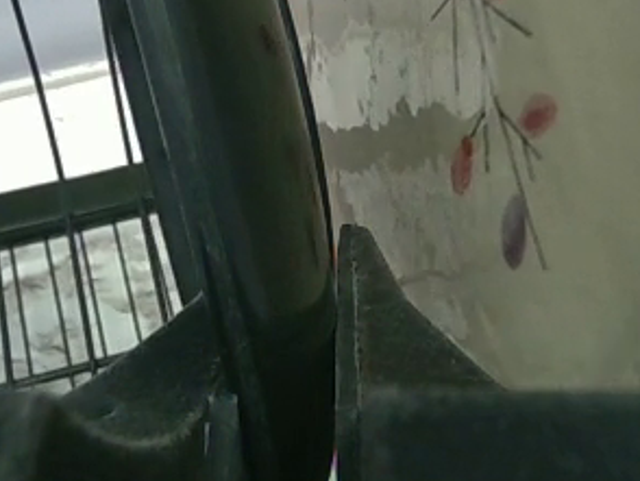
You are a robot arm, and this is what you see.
- Give the range difference of the point at column 527, row 225 relative to the point at column 445, row 353.
A. 68 mm
B. 100 mm
C. 46 mm
D. 146 mm
- C. 46 mm
- The point at column 294, row 166 — depth?
A. 13 mm
B. 105 mm
C. 53 mm
D. 27 mm
- B. 105 mm
- Can you see whether the point at column 323, row 360 or the point at column 506, row 166 is farther from the camera?
A. the point at column 506, row 166
B. the point at column 323, row 360
- A. the point at column 506, row 166
- I'd like to know which is nearer the camera: the point at column 377, row 462 or the point at column 136, row 368.
A. the point at column 136, row 368
B. the point at column 377, row 462
- B. the point at column 377, row 462
- Checking: how far is the point at column 323, row 360 from the point at column 377, row 462?
A. 30 mm
B. 47 mm
C. 72 mm
- C. 72 mm
